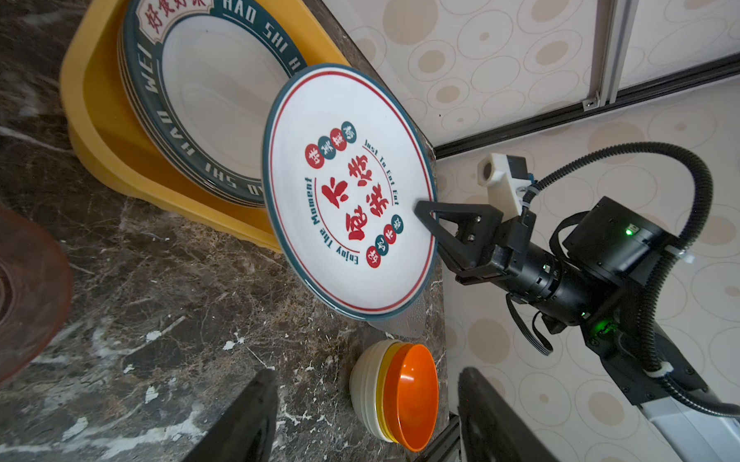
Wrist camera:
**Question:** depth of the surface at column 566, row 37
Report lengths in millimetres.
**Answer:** 564 millimetres, roughly.

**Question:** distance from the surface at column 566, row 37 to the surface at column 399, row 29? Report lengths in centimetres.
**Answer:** 34.1 centimetres

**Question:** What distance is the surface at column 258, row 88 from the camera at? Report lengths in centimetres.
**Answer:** Approximately 28.4 centimetres.

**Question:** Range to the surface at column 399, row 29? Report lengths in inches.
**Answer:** It's roughly 21.8 inches from the lens.

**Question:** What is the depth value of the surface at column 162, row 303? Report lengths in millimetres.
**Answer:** 219 millimetres or so.

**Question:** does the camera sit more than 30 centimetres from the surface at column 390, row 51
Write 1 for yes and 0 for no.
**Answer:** 1

